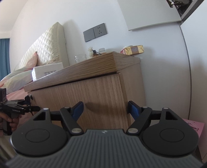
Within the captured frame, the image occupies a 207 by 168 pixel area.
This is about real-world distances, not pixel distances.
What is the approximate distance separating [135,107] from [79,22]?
0.736 meters

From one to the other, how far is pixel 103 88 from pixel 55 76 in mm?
97

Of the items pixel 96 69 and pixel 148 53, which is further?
pixel 148 53

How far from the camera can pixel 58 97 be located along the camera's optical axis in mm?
187

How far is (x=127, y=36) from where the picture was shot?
51.3 cm

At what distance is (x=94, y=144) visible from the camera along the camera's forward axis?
45 millimetres

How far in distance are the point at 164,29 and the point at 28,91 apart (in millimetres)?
720

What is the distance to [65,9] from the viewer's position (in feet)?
2.098

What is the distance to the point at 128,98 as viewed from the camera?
14.6 centimetres

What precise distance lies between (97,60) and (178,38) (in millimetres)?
545

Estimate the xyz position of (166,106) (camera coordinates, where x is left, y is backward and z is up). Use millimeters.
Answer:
(-382, -498, -164)

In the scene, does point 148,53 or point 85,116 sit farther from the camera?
point 148,53

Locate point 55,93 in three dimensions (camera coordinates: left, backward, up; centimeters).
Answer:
(10.7, -18.7, -2.8)

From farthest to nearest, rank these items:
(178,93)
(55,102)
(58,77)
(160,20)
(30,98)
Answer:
(178,93), (160,20), (30,98), (55,102), (58,77)

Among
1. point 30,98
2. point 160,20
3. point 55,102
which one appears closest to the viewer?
point 55,102

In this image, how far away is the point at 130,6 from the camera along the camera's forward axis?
0.436 metres

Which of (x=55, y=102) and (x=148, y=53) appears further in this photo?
(x=148, y=53)

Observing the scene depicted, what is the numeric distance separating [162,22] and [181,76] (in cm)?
32.6

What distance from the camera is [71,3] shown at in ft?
1.984

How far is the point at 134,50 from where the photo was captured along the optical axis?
0.727 ft

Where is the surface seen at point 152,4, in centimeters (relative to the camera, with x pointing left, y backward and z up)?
(-27.5, -37.6, 44.7)

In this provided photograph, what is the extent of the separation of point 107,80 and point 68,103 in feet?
0.324

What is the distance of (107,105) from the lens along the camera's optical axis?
137 millimetres
